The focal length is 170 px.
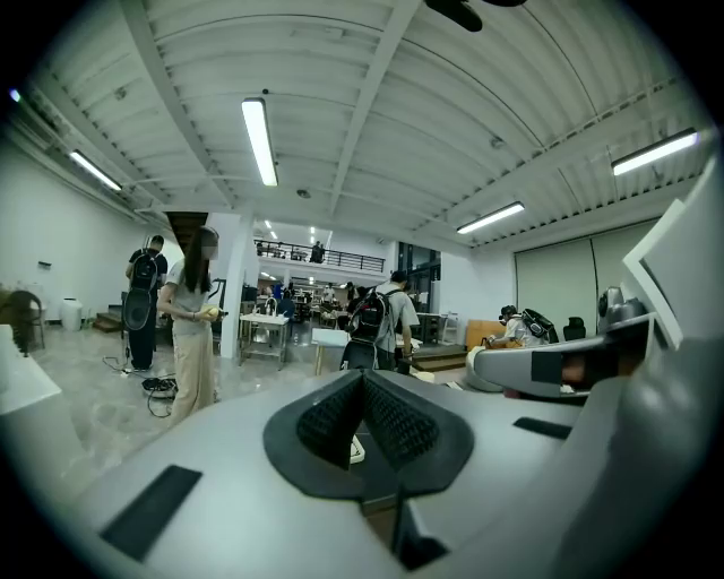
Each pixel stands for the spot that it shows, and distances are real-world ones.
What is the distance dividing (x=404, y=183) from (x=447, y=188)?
66.2cm

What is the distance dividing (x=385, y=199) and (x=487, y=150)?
67.32 inches

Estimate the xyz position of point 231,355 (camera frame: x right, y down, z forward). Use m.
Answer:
(-2.355, 1.248, 2.592)

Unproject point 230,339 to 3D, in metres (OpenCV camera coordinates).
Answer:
(-2.350, 0.947, 2.607)

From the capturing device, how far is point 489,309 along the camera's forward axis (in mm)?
3818

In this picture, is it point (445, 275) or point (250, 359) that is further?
point (445, 275)

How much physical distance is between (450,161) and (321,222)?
2.453 m

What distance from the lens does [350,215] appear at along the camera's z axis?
3410 millimetres

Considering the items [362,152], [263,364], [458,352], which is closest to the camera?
[362,152]

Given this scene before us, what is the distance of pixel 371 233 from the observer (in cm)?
364.0

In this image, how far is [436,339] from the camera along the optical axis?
4.778 meters

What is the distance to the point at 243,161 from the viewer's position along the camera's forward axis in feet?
6.012

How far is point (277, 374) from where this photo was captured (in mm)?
2401

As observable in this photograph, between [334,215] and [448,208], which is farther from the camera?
[334,215]

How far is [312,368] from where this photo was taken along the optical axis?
2.889m

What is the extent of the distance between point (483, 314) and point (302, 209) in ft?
16.409

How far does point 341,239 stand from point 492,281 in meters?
4.907

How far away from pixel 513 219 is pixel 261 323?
5.039 metres

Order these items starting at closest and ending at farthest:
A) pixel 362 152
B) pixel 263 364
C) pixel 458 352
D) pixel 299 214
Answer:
pixel 362 152 < pixel 263 364 < pixel 299 214 < pixel 458 352

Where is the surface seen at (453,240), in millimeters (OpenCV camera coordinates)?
(2398, -1226, 4053)

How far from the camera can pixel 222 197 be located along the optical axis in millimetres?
2361

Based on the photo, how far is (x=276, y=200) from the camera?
114.27 inches

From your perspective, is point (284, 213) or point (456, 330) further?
point (456, 330)
